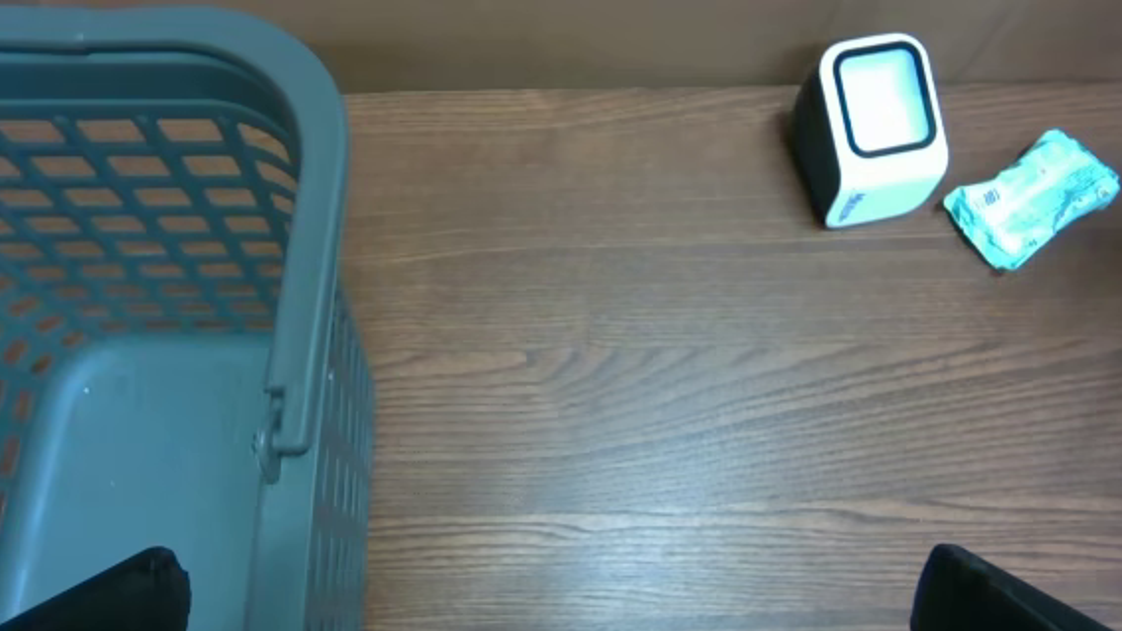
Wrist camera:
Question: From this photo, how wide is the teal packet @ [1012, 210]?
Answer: Approximately 2.5 in.

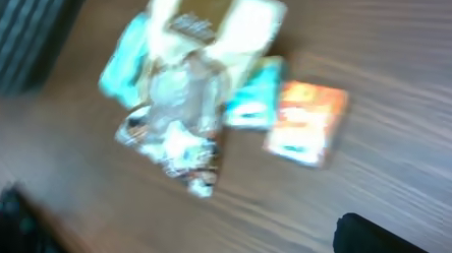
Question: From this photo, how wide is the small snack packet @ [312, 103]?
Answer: Approximately 2.2 in.

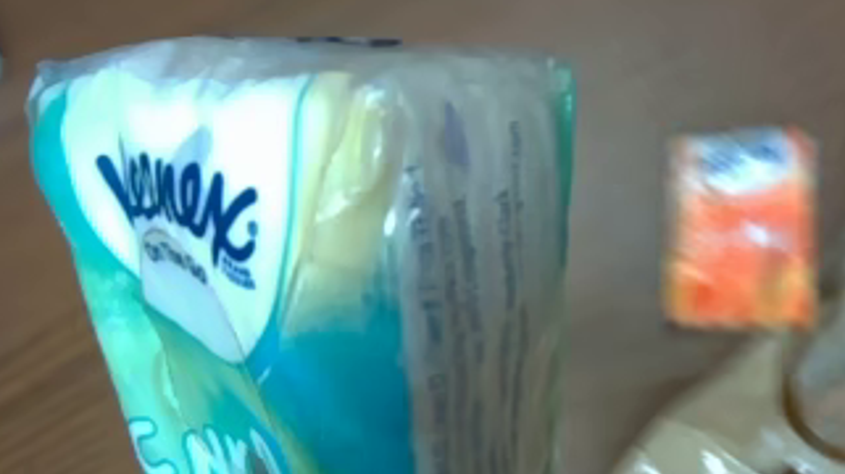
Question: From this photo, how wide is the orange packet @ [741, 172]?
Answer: Approximately 2.0 in.

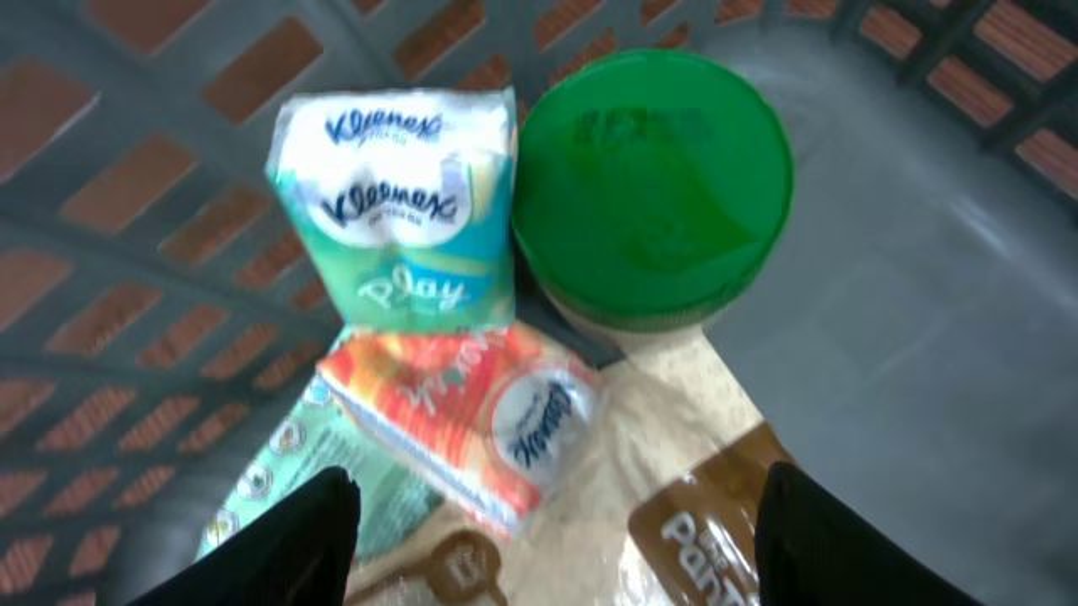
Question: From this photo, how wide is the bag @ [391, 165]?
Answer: Approximately 1.9 in.

